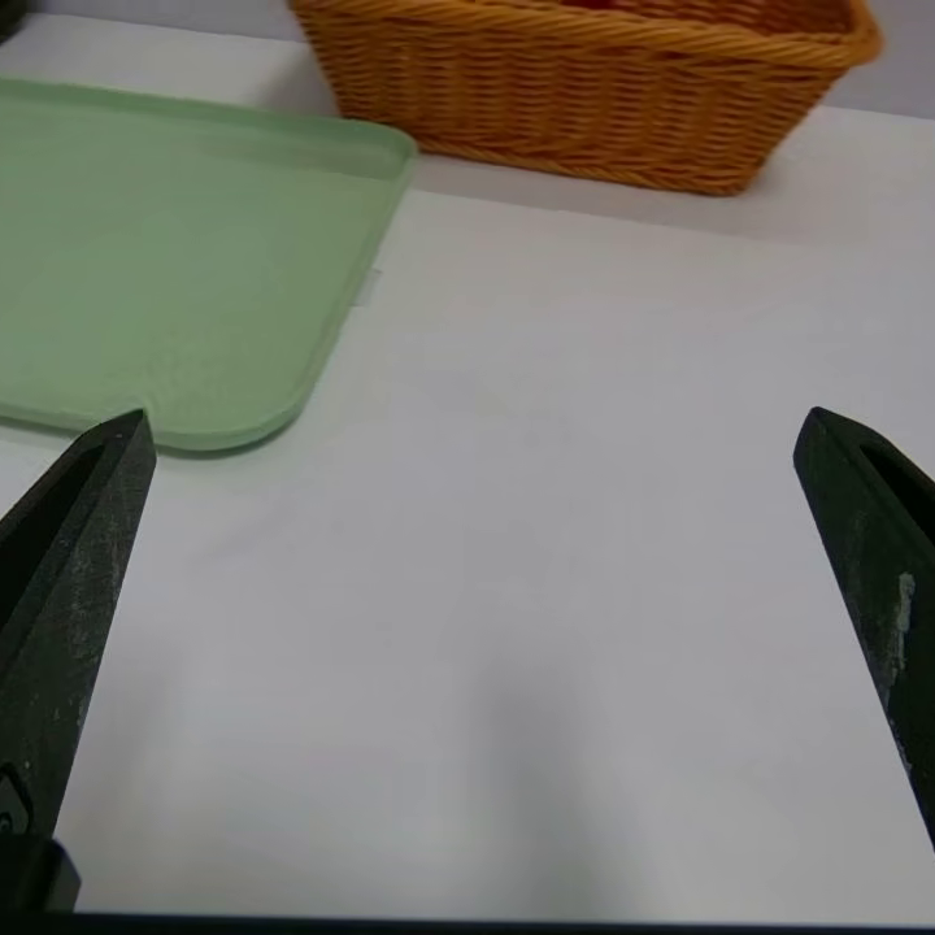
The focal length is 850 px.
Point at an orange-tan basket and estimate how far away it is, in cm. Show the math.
Pixel: (643, 92)
Endpoints: (336, 97), (821, 97)
Size in the image = 821 - 336 = 485 px
True size ~ 23.9 cm
Depth = focal length * true size / size in the image = 850 * 23.9 / 485 = 41.9 cm
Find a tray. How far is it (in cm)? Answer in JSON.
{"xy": [55, 255], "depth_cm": 36.7}
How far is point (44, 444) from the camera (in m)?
0.285
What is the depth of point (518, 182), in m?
0.443
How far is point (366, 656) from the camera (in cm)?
23.0
